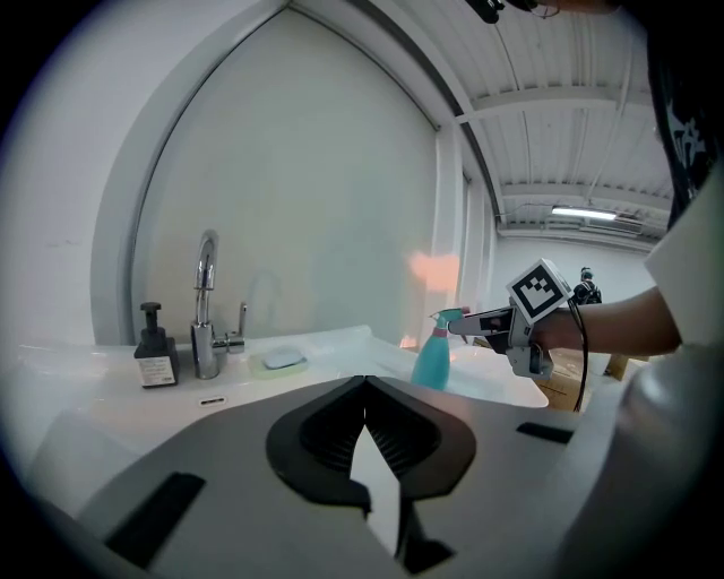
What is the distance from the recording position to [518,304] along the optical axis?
188mm

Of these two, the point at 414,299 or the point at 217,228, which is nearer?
the point at 217,228

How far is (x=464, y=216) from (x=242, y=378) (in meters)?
2.55

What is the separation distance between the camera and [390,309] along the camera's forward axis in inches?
37.98

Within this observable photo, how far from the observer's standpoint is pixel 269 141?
418 millimetres

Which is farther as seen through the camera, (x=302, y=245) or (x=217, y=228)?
(x=302, y=245)

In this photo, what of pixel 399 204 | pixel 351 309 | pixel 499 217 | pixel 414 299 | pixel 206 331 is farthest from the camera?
pixel 499 217

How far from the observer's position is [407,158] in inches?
37.35

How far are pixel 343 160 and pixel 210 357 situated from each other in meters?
0.80

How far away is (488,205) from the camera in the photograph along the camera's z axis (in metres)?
2.46

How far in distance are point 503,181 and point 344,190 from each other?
3186 millimetres

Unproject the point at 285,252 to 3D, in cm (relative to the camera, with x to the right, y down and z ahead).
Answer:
(-25.1, -11.9, 52.4)

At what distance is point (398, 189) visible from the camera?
90.7 centimetres

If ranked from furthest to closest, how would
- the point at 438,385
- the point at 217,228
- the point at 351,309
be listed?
the point at 351,309
the point at 217,228
the point at 438,385

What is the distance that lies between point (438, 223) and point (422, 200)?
10.01 inches

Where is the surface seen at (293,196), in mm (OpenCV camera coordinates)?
(-232, -314, 513)

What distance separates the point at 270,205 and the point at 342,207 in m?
0.29

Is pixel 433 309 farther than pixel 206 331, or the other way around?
pixel 433 309

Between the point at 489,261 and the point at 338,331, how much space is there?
2990 mm

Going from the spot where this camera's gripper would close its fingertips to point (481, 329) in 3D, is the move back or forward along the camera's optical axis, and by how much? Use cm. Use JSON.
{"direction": "forward", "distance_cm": 13.3}

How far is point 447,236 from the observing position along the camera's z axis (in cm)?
121.8

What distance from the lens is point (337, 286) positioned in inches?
27.03

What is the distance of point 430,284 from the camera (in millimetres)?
1282

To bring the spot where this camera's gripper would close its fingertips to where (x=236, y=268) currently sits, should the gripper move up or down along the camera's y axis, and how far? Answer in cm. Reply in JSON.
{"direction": "up", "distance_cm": 11.2}

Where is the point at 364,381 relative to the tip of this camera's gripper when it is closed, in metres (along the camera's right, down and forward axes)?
(-0.006, 0.005, -0.010)

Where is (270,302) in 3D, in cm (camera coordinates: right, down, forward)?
(-29.2, 4.3, 50.7)

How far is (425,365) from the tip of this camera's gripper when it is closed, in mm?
273
